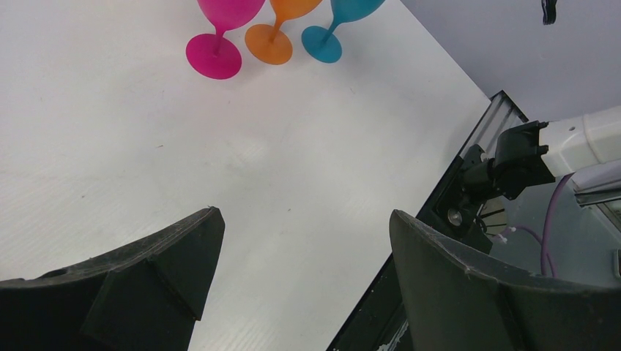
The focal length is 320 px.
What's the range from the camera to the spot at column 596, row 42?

563 mm

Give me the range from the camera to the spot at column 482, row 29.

657 mm

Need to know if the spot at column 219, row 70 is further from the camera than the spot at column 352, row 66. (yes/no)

no

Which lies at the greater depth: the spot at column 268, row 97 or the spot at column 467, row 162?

the spot at column 467, row 162

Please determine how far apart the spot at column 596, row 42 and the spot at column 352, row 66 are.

442 mm

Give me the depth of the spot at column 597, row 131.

370 mm

